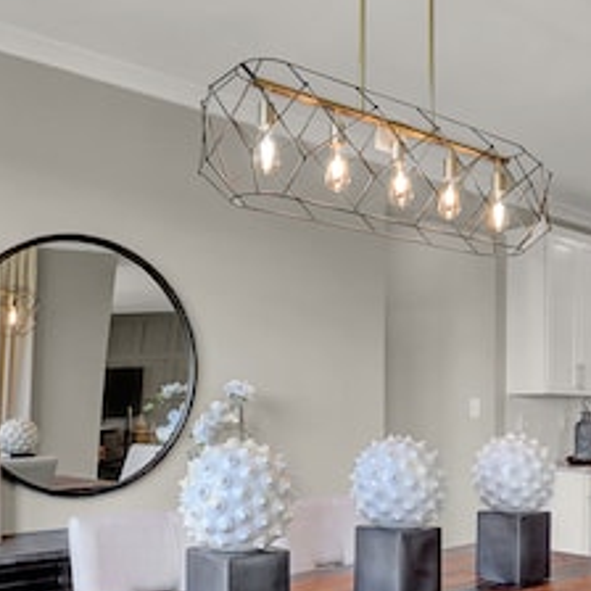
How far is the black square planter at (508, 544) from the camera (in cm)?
218.8
